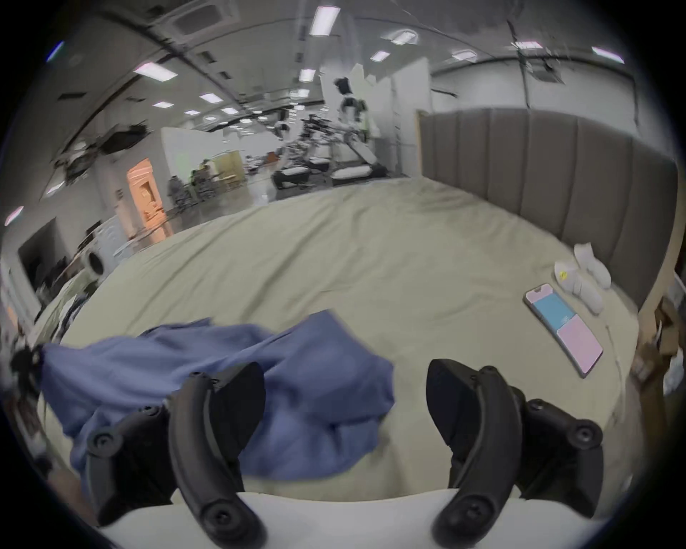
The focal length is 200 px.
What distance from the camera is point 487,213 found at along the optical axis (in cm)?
49.4

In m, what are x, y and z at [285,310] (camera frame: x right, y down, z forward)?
(-0.085, 0.053, 0.291)

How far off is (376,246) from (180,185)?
281.88 inches

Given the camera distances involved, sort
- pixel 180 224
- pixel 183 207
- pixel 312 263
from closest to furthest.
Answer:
pixel 312 263
pixel 180 224
pixel 183 207

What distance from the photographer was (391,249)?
0.396 metres

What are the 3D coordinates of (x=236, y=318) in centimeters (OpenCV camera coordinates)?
(-16.6, 6.9, 28.7)

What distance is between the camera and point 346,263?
14.75 inches

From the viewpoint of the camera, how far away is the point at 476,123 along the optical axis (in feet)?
1.574

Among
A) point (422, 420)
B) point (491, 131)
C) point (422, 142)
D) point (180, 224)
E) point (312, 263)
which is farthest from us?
point (180, 224)

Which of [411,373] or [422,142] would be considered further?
[422,142]

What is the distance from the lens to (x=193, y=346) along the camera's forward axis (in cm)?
23.6

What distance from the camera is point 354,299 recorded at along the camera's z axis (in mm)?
294

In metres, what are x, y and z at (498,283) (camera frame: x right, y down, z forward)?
(0.255, 0.014, 0.271)

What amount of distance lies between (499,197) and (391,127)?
3228 millimetres

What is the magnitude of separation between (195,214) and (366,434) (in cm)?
568.8

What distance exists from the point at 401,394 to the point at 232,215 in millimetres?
988

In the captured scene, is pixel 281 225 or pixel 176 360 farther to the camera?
pixel 281 225

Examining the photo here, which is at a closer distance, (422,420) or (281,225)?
(422,420)

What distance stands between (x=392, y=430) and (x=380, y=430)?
0.011 meters

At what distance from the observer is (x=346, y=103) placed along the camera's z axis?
1.784 metres

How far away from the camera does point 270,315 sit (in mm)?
287

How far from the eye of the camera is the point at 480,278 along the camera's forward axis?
0.944 ft

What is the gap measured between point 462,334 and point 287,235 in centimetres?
45.8
